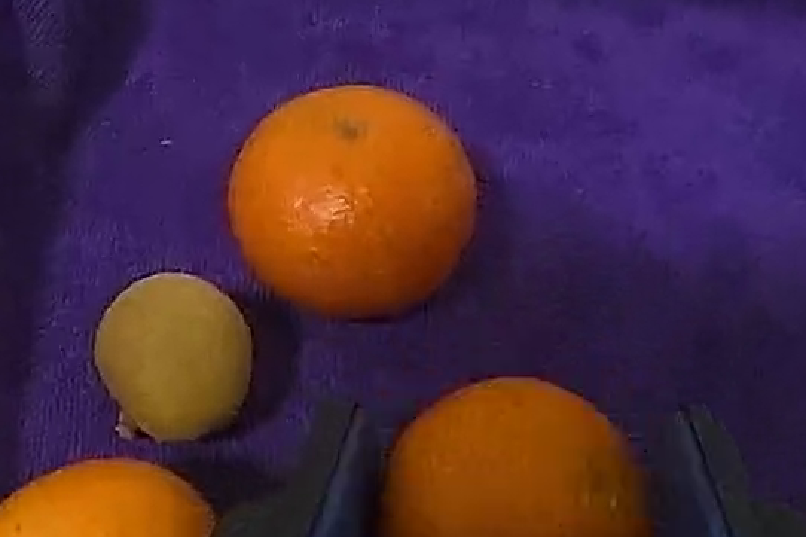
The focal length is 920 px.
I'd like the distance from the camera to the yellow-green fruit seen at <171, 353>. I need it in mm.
The camera is 125 millimetres from the yellow-green fruit seen at <171, 353>.
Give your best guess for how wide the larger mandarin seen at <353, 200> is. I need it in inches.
1.7 inches, roughly.
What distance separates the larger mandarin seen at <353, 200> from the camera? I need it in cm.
The camera is 14.2 centimetres from the larger mandarin seen at <353, 200>.
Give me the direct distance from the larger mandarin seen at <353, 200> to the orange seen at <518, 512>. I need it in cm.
Close to 6.0 centimetres.
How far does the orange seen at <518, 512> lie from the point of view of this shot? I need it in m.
About 0.102 metres.
